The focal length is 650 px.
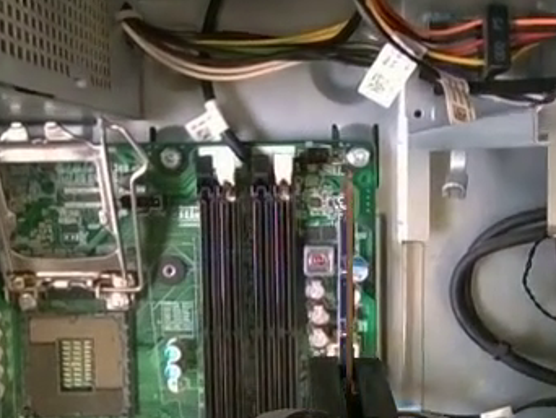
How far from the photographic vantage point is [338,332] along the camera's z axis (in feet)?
0.79

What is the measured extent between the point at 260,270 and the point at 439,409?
0.322 feet

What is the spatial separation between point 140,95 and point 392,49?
0.332ft

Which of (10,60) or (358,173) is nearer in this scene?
(10,60)

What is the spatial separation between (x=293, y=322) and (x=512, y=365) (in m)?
0.09

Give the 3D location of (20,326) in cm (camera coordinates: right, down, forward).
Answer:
(-10.1, 4.6, 25.6)

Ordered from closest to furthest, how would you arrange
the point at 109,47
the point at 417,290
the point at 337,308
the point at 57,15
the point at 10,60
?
the point at 10,60
the point at 57,15
the point at 109,47
the point at 337,308
the point at 417,290

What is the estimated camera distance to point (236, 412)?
25.1cm

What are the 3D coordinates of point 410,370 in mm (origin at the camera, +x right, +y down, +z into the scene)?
(56, 67, 268)

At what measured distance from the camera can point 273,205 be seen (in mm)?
243

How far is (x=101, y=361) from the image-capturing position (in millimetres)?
254

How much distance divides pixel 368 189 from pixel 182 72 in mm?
83

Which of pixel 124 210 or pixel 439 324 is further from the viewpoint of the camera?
pixel 439 324

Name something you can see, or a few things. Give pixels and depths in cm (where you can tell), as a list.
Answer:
- ram (343, 285)
- empty processor socket (73, 358): 25.5 cm

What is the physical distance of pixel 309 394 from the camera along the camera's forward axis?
0.492ft

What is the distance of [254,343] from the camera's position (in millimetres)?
248

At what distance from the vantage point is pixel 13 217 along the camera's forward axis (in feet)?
0.79

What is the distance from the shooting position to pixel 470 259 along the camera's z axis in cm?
25.5
